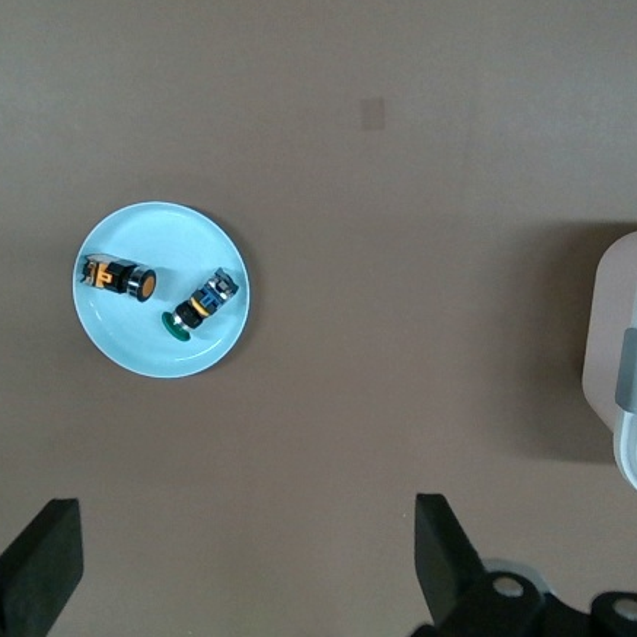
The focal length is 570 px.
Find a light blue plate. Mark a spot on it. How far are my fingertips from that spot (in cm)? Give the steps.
Where the fingertips would meet: at (251, 506), depth ≈ 16.4 cm
Light blue plate: at (168, 236), depth ≈ 58.7 cm
Forward = object depth - fingertip depth = 58.7 - 16.4 = 42.3 cm
Right of the fingertips ≈ -11.3 cm
Down from the fingertips ≈ -12.1 cm
Straight-line distance = √(forward² + right² + down²) = √(42.3² + (-11.3)² + (-12.1)²) = 45.4 cm
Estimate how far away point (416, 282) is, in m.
0.577
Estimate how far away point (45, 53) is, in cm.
55.7
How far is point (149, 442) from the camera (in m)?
0.638
